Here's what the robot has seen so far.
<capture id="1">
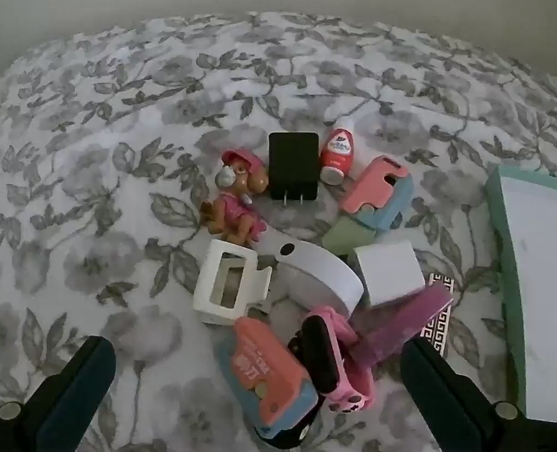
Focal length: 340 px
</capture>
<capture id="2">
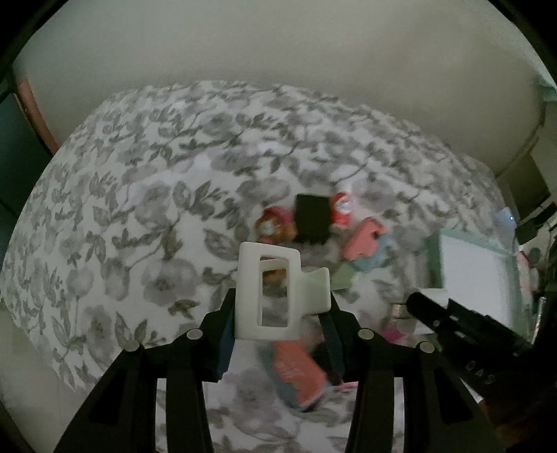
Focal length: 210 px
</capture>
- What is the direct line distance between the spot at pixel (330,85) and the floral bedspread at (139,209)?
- approximately 48.3 cm
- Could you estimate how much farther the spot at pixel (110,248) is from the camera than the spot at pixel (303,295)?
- approximately 11.8 cm
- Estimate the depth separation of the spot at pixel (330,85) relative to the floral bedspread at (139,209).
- approximately 15.5 cm
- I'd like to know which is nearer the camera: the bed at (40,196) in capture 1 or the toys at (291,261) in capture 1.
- the toys
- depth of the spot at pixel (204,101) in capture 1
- approximately 34.0 cm
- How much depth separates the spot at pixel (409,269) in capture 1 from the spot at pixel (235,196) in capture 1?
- approximately 4.1 cm
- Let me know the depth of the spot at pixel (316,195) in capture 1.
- approximately 26.5 cm
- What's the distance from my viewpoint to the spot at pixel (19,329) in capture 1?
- approximately 21.5 cm
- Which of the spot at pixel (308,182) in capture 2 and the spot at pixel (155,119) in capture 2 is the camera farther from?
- the spot at pixel (155,119) in capture 2
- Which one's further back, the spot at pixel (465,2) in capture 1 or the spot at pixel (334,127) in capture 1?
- the spot at pixel (465,2) in capture 1
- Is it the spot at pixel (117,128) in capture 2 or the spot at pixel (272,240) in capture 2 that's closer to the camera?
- the spot at pixel (272,240) in capture 2
